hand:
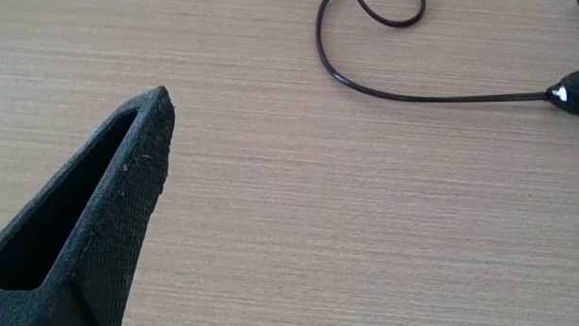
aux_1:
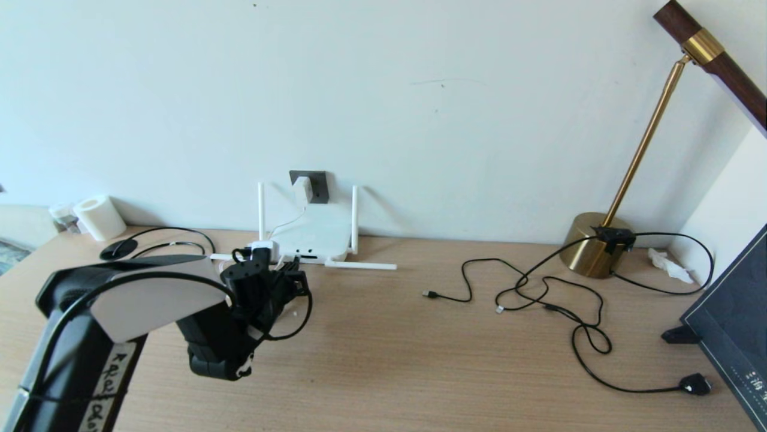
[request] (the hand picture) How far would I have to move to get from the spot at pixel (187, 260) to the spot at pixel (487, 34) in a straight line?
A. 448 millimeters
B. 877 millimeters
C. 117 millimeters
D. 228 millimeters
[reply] D
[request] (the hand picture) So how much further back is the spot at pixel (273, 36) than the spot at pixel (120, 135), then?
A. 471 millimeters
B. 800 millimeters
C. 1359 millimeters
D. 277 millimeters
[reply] D
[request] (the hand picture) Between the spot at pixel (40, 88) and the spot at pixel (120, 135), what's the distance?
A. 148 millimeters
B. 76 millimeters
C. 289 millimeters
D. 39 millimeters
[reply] C
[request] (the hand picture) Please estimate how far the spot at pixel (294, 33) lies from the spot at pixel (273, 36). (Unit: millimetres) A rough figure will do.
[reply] 13 millimeters
